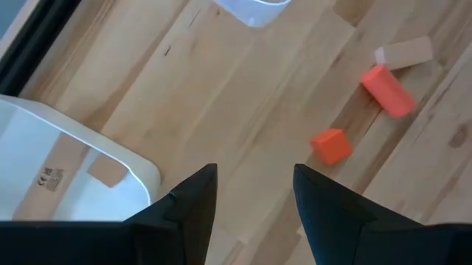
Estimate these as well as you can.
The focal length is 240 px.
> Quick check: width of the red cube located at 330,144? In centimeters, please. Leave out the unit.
4.4
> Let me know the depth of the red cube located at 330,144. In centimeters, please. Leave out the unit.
26.7
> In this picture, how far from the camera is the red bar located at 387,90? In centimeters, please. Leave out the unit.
27.2
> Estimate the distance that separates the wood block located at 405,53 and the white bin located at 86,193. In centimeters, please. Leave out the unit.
40.9
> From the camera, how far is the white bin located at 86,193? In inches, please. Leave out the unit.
10.9
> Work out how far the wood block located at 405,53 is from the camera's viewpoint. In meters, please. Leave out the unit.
0.280
